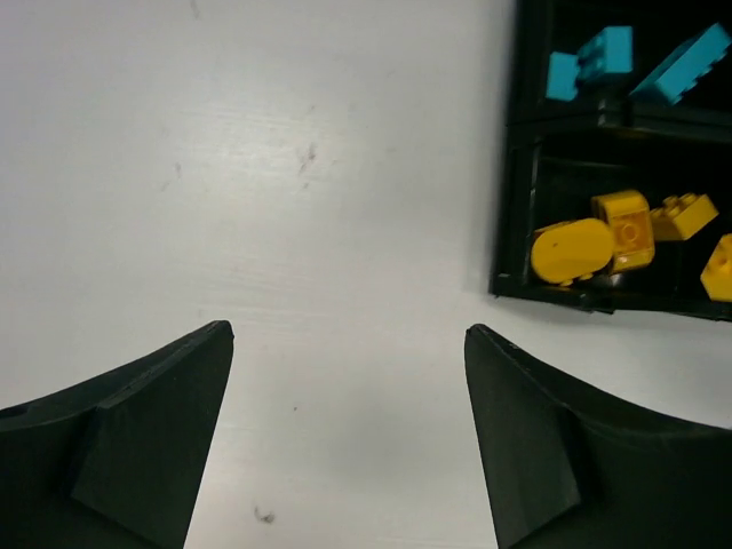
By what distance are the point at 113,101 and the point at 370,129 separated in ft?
0.603

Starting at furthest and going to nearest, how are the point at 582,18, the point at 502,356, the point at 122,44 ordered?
the point at 582,18, the point at 122,44, the point at 502,356

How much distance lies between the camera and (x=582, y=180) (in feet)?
1.146

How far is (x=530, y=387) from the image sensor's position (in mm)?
91

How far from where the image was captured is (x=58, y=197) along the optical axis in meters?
0.313

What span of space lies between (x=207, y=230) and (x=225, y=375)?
20.3cm

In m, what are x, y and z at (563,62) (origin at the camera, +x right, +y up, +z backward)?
(0.141, 0.153, -0.310)

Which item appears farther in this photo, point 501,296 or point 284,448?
point 284,448

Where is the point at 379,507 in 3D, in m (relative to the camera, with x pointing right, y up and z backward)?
(0.013, -0.175, -0.345)

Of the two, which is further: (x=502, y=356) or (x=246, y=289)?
(x=246, y=289)

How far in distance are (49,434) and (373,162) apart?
11.68 inches

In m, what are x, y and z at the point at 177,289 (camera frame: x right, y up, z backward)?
(-0.133, -0.006, -0.323)

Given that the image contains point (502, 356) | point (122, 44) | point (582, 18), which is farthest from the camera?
point (582, 18)

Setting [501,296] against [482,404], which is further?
[501,296]

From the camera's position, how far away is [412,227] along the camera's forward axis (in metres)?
0.339

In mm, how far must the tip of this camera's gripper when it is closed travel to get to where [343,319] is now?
187

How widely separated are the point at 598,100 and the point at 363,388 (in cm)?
25.0

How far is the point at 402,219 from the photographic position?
338 millimetres

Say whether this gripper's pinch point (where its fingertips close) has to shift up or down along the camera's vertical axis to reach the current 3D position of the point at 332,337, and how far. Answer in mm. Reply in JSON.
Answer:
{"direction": "down", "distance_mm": 26}

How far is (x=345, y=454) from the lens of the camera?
1.117 feet

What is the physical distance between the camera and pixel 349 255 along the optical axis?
0.335 meters

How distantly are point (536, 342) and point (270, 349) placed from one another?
0.680 feet

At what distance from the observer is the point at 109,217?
1.038 ft

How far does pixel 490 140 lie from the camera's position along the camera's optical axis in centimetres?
34.2

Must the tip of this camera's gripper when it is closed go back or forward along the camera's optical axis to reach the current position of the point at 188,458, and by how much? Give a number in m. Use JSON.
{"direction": "back", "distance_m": 0.037}

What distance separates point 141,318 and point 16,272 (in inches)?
3.58

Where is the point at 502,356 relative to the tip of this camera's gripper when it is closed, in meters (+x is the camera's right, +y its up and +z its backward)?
(0.040, -0.001, 0.040)
